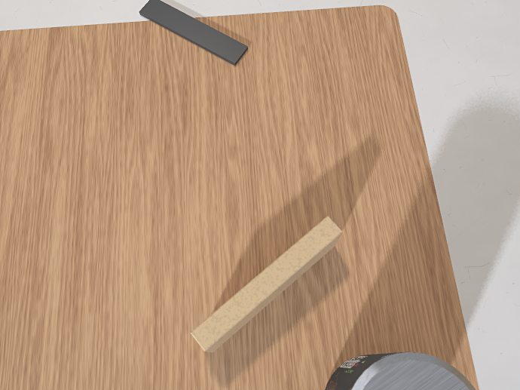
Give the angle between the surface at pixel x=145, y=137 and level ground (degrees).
0°

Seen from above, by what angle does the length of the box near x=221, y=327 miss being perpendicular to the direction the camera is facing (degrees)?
40°

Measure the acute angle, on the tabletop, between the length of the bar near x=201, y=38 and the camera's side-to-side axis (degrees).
33°

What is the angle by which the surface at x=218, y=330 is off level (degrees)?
0°

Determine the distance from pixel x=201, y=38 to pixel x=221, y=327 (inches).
10.7 in

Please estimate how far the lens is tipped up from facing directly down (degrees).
20°

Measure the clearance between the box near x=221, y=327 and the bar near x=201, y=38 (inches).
7.0 in

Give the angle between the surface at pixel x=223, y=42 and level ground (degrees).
0°

